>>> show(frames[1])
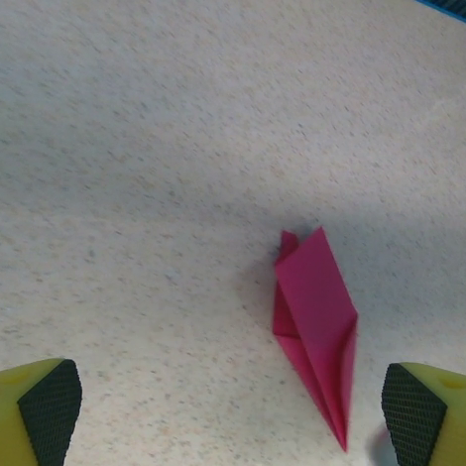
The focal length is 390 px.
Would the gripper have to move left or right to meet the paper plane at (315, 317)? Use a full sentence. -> The side of the gripper that the paper plane at (315, 317) is on is the right.
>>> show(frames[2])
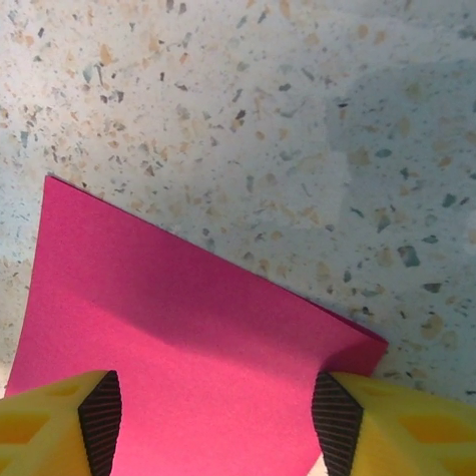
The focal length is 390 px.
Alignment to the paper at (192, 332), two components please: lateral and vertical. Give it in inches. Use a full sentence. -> Pointing the fingers straight at the paper at (192, 332) calls for a shift of 0.3 inches left and 0.3 inches up.
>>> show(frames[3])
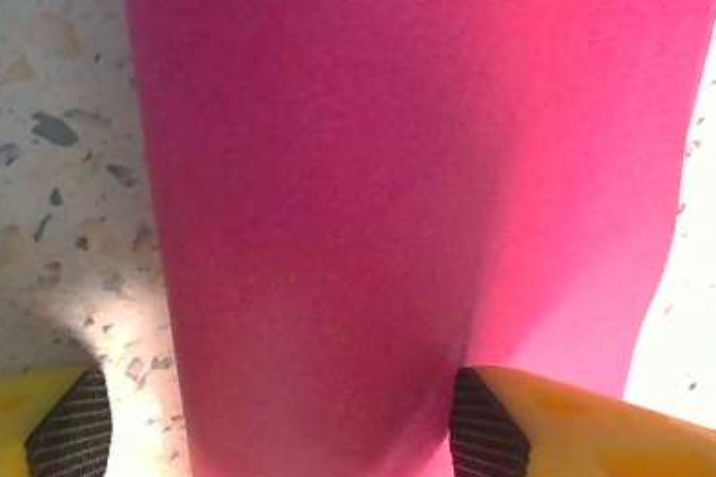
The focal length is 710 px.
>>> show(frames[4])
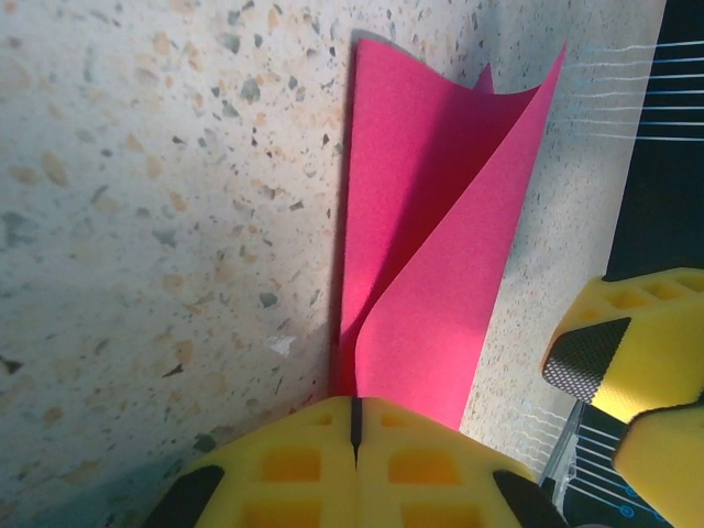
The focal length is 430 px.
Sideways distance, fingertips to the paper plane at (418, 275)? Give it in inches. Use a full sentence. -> Seen from the wrist camera, the paper plane at (418, 275) is offset from the fingertips by 0.6 inches right.
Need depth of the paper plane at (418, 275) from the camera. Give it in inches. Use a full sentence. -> The paper plane at (418, 275) is at a depth of 4.2 inches.
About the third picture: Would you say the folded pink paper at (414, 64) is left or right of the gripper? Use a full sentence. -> The lateral correction needed for the folded pink paper at (414, 64) is to the right.
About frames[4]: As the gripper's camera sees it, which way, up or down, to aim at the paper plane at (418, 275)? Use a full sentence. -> In the wrist camera image, pointing straight at the paper plane at (418, 275) requires the gripper to move up.
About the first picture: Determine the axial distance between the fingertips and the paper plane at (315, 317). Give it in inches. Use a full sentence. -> The fingertips would draw even with the paper plane at (315, 317) after a forward move of 8.7 inches.
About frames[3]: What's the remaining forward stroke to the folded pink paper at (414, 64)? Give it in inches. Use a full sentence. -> Along where the gripper points, the separation between its tips and the folded pink paper at (414, 64) is 0.4 inches.
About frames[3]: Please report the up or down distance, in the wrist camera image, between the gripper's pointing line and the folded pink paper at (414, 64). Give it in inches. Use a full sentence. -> In the gripper frame, the vertical correction needed to align with the folded pink paper at (414, 64) is 1.7 inches up.
